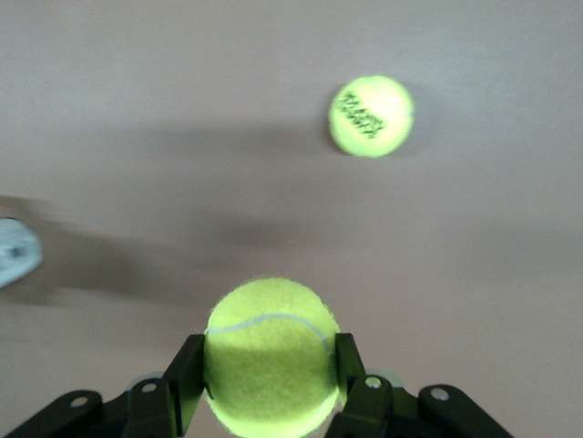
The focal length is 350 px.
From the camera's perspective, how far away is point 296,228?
0.38 m

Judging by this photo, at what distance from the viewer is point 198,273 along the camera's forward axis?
408mm

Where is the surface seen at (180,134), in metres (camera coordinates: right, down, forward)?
(-0.117, -0.089, 0.364)

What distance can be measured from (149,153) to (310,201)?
178 millimetres

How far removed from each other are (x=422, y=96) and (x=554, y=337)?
0.958 ft

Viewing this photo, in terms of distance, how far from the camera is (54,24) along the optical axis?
1.145 ft

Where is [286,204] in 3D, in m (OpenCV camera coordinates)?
(-0.007, -0.016, 0.371)

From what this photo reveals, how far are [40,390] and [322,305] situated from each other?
1.774ft

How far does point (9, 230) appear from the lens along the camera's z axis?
0.40m

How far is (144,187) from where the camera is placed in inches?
15.22

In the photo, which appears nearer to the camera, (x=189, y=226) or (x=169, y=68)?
(x=169, y=68)

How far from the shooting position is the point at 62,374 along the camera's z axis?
0.48 meters

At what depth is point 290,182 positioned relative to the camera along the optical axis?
1.192 ft

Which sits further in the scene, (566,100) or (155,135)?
(155,135)

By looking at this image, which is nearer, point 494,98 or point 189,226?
point 494,98

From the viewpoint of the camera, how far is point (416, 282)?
1.234ft

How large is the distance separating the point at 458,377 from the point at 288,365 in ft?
1.14

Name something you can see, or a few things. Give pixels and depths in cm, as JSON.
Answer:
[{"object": "held ball", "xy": [271, 357], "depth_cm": 14.1}]
